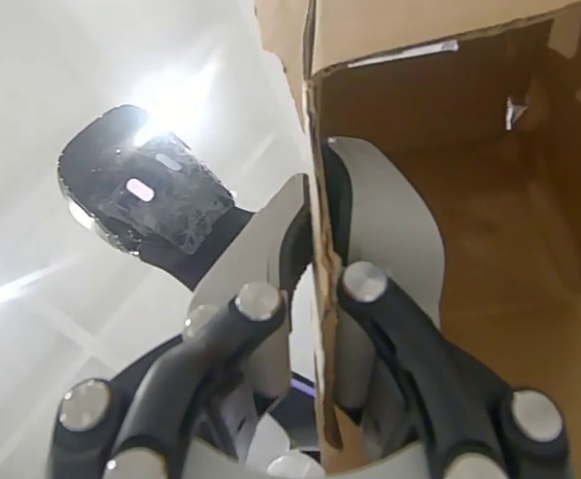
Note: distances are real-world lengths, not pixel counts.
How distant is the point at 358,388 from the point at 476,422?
2.8cm

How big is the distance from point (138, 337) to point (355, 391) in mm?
4616

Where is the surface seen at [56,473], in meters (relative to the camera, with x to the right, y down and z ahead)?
(-0.033, 0.034, 0.070)

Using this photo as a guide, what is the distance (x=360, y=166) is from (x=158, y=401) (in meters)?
0.068

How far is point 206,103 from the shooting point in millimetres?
4325

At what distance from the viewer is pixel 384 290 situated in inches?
3.47

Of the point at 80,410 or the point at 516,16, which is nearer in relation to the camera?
the point at 80,410

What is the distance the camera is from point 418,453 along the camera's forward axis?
7.0 centimetres

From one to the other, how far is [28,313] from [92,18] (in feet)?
8.637

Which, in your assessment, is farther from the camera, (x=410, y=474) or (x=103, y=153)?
(x=103, y=153)

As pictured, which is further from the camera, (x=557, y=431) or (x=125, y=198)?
(x=125, y=198)

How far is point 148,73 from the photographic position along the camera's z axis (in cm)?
398.8

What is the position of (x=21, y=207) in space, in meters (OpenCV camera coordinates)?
(-2.223, -0.260, 3.848)

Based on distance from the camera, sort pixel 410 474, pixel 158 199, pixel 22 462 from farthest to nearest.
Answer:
pixel 22 462 → pixel 158 199 → pixel 410 474

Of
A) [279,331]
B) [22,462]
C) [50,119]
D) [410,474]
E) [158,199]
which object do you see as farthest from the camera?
[22,462]

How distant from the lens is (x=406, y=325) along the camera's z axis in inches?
3.29

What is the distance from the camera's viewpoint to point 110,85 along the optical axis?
3881 millimetres

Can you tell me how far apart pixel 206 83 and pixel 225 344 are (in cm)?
449.7

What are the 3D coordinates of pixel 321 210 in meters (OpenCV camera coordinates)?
(0.008, -0.007, 0.107)

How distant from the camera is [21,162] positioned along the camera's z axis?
375.1 cm

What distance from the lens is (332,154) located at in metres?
0.118

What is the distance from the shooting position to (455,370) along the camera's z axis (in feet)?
0.255

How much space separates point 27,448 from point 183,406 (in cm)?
557.3
